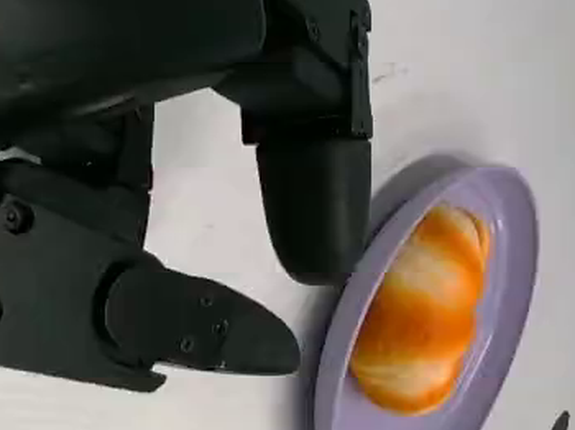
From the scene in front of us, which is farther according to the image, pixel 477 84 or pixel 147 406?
pixel 477 84

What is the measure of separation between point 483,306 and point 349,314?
0.162 metres

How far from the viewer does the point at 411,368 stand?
279 millimetres

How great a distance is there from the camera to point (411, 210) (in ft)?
0.902

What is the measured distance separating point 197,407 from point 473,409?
20.7 cm

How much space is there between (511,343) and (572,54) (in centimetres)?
18.5

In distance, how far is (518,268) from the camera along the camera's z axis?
38.7cm

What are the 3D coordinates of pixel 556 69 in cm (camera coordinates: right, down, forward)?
(16.4, -8.9, 39.9)

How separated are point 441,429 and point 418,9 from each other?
24.6 cm

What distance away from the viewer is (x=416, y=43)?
28.8 cm

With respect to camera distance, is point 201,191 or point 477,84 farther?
point 477,84

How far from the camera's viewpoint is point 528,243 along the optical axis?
0.378 meters

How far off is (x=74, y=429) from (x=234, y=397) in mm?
73

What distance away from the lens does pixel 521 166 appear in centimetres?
40.0

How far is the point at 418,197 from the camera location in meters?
0.281

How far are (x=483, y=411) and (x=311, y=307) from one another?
0.169 meters

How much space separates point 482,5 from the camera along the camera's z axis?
1.045ft

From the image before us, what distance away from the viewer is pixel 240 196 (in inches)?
9.31

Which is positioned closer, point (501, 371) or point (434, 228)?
point (434, 228)

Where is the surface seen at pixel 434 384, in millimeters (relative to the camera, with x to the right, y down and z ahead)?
(65, 75, 286)

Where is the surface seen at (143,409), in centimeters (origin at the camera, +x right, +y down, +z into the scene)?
(-5.2, 7.0, 23.1)
